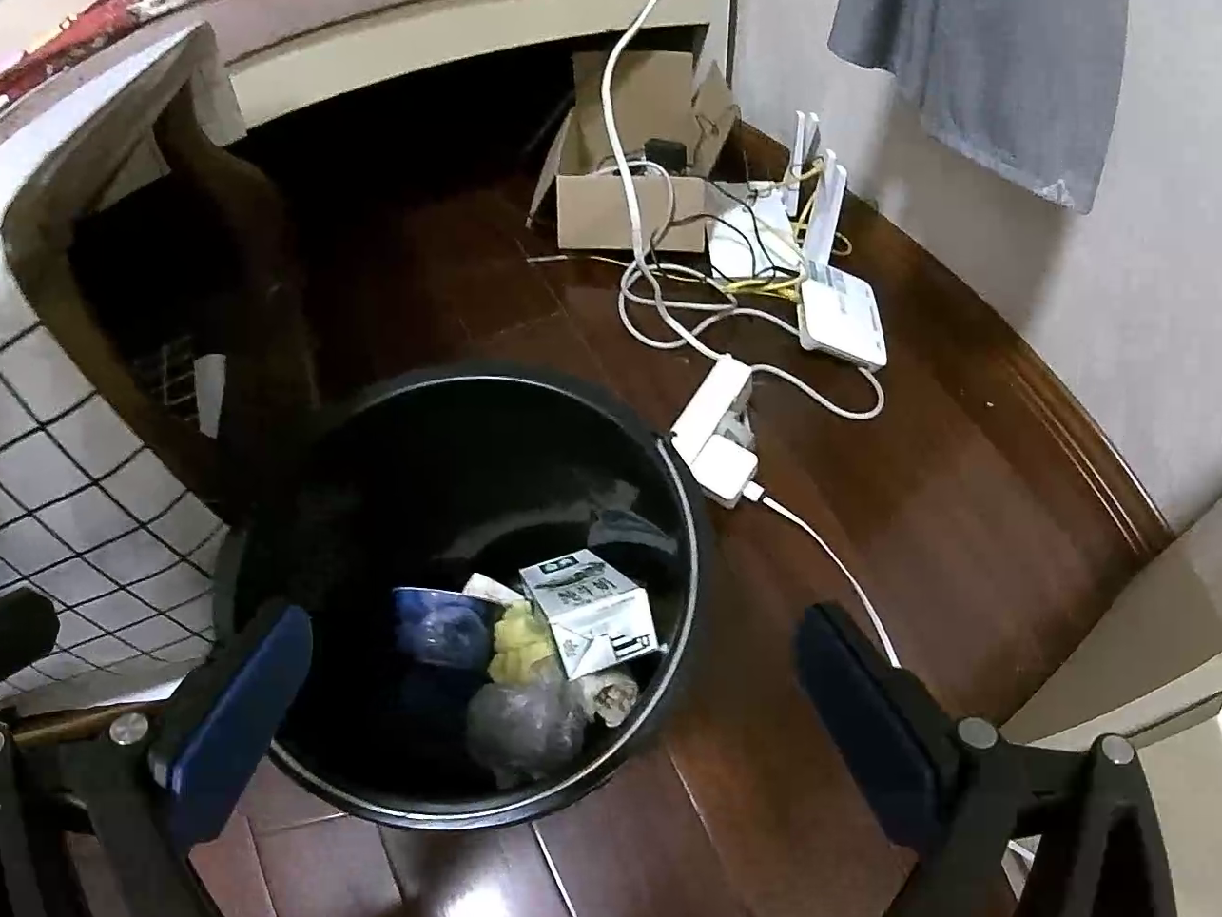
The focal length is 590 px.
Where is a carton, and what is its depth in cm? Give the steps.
Position in the image: (593, 610)
Edges: (550, 624), (643, 588)
Size in the image = √((643 − 550)² + (624 − 588)²) = 100 px
Physical size ≈ 5.2 cm
Depth = focal length × physical size ÷ size in the image = 590 × 5.2 ÷ 100 = 30.7 cm
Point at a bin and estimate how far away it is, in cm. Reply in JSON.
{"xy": [693, 534], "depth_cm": 24.7}
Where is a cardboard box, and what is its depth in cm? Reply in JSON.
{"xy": [591, 213], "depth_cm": 71.6}
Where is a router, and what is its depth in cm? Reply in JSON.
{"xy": [841, 315], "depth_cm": 61.1}
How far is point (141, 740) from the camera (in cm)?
6.1
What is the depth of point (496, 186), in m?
0.918
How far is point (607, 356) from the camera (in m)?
0.660
